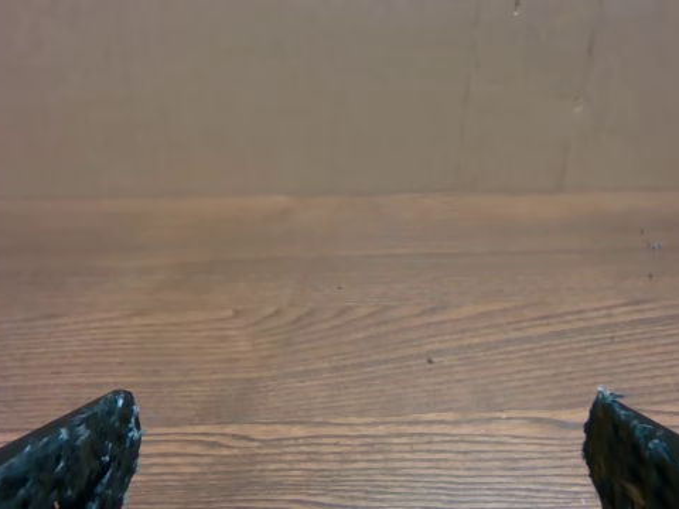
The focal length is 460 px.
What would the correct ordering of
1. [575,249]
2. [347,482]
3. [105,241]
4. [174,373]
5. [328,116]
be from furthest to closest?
[328,116]
[105,241]
[575,249]
[174,373]
[347,482]

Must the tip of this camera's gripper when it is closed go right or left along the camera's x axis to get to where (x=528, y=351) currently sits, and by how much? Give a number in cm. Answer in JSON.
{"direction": "right", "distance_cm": 14.2}

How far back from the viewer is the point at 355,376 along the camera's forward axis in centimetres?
33.4

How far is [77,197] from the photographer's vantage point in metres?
0.638

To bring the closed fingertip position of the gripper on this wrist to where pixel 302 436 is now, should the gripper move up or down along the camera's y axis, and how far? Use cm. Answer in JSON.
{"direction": "down", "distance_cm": 8.1}

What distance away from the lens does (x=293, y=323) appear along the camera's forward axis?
1.278 ft

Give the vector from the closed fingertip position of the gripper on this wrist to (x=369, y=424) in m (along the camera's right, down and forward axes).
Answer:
(0.015, 0.076, 0.202)

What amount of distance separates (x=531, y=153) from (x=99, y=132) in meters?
0.558

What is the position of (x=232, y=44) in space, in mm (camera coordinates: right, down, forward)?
(-124, -245, 544)

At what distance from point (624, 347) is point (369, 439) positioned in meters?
0.219

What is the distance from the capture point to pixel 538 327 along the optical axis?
14.72 inches

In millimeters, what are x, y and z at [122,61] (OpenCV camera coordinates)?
(-254, -227, 555)

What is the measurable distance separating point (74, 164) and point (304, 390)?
48.2 cm

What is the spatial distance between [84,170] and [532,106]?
1.924 feet

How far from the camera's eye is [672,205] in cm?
57.0

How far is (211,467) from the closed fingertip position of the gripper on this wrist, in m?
0.219

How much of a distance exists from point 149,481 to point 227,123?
435 millimetres

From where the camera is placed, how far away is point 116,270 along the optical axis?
18.56 inches

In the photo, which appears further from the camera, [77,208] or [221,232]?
[77,208]

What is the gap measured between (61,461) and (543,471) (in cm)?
26.7

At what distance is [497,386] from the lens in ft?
1.047

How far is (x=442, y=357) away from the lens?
348 millimetres

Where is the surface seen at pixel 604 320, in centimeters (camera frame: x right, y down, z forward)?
(22.7, 5.6, 37.8)

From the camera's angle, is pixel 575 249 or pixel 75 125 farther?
pixel 75 125

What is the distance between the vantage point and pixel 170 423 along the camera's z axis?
12.03 inches

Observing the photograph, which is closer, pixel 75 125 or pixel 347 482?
pixel 347 482

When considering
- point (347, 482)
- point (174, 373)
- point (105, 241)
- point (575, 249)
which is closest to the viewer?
point (347, 482)
